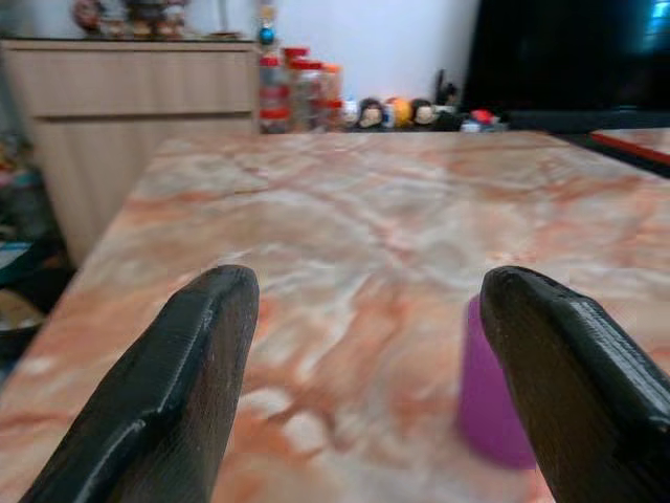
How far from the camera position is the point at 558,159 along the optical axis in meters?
0.831

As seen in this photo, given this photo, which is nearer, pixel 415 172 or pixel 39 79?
pixel 415 172

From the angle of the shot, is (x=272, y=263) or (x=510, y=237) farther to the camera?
(x=510, y=237)

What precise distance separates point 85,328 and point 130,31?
0.997 meters

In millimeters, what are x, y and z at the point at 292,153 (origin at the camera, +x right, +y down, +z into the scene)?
(-89, -187, 809)

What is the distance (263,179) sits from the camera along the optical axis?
2.153 ft

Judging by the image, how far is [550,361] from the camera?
0.239 feet

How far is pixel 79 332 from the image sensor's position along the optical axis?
328mm

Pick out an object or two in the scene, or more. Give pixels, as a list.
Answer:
- cup (492, 402)

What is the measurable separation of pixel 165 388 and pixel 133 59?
1.192m

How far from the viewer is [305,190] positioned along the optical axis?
0.618m

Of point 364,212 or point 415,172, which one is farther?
point 415,172

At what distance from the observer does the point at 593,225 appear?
0.537 m

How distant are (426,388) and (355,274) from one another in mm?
152

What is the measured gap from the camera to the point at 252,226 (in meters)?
0.506

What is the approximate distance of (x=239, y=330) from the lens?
0.291ft

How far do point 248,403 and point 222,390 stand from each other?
0.698ft

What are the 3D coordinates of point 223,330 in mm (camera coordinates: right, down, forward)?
(-21, 14, 76)
